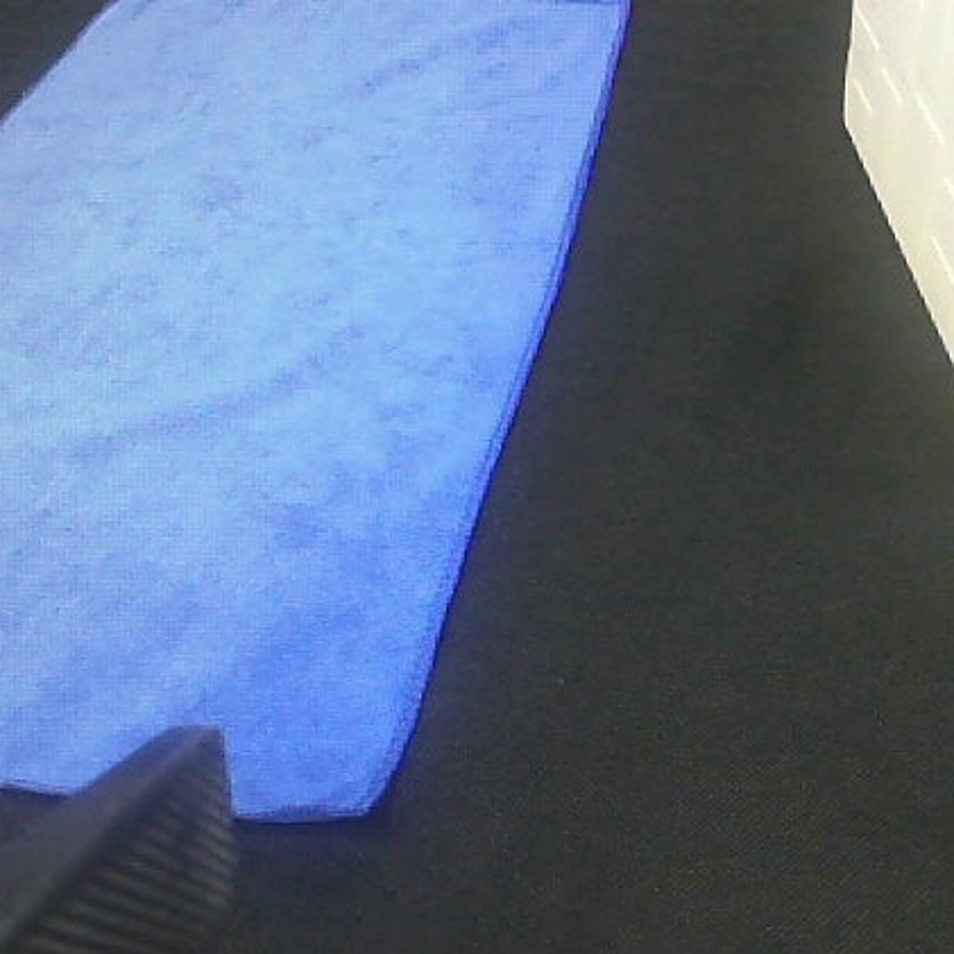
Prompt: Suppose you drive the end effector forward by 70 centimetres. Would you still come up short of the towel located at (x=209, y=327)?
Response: no

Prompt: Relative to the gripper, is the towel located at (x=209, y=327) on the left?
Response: yes

